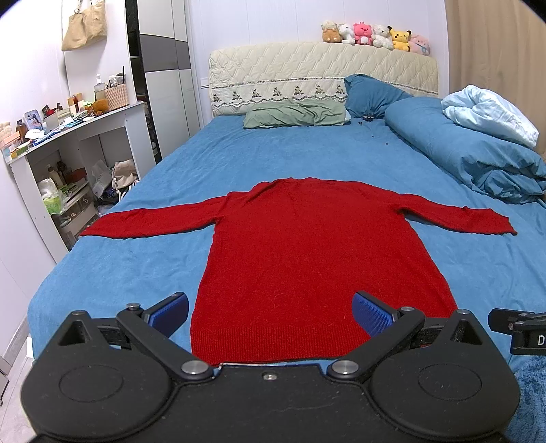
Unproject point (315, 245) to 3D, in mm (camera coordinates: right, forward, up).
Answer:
(93, 523, -18)

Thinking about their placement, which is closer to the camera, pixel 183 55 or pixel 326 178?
pixel 326 178

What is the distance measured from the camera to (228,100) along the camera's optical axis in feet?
5.775

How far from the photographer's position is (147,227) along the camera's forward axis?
0.631m

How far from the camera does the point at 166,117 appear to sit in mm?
1468

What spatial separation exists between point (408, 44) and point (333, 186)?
1715 mm

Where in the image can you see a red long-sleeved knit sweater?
[307,245]

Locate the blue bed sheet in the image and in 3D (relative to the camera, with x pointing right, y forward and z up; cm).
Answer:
(143, 259), at (-28.6, 52.3, -5.1)

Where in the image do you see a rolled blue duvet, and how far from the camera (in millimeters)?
(478,157), 606 millimeters

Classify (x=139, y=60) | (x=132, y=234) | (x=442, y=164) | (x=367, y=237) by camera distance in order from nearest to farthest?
1. (x=367, y=237)
2. (x=132, y=234)
3. (x=442, y=164)
4. (x=139, y=60)

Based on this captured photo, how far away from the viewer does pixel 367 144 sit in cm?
106.2

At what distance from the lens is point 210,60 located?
1.621 m

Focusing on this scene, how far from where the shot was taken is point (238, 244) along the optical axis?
54.9 cm

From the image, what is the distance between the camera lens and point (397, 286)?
410mm

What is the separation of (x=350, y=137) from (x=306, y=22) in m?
1.171

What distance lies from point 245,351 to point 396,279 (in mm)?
292

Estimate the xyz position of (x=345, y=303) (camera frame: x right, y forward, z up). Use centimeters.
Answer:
(12.5, 39.9, -11.1)

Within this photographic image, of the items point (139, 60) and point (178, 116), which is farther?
point (178, 116)

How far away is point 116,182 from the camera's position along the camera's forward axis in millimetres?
1145

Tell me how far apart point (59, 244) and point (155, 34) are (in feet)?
4.441
